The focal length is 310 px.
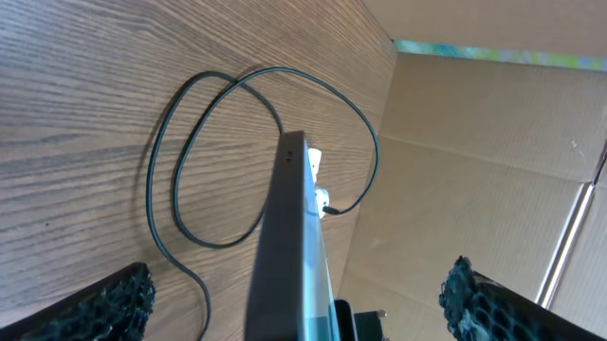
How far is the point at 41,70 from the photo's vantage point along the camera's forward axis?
0.18 m

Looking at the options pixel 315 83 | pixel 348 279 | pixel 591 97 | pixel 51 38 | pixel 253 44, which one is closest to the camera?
pixel 51 38

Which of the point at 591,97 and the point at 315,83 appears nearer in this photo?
the point at 315,83

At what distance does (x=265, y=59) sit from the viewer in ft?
1.17

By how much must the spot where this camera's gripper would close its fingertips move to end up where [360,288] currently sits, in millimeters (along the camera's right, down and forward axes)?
(160, 295, 766)

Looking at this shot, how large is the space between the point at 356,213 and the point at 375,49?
1.395 ft

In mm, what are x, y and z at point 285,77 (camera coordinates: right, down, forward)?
(-25, -122, 399)

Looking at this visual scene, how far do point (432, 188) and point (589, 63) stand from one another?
14.88 inches

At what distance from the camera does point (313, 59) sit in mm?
446

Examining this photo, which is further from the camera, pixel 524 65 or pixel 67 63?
pixel 524 65

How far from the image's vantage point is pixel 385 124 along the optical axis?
80.7 cm

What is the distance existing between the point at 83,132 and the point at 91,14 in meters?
0.08

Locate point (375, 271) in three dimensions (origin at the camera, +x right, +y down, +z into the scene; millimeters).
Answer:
(194, 274, 840)

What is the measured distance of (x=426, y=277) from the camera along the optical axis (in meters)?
0.77

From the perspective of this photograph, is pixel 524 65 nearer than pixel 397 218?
Yes

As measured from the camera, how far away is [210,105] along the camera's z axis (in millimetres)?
304

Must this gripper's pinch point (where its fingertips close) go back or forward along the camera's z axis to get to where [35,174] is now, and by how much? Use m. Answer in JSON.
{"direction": "forward", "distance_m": 0.101}

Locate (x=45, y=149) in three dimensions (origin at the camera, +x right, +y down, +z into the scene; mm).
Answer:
(-167, -14, 198)

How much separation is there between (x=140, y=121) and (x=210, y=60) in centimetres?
8.9

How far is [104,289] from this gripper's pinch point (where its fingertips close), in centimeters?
5.2

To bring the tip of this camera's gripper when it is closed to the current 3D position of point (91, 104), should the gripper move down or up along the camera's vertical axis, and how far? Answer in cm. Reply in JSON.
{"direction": "up", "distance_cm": 8.0}

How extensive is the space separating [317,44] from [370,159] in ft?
1.41

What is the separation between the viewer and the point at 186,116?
28.5cm

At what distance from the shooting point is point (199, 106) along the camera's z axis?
29.4 cm

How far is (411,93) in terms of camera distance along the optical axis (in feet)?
2.52

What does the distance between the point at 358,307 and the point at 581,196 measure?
58.4cm

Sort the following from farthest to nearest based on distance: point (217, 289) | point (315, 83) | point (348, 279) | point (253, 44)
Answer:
point (348, 279) → point (315, 83) → point (217, 289) → point (253, 44)
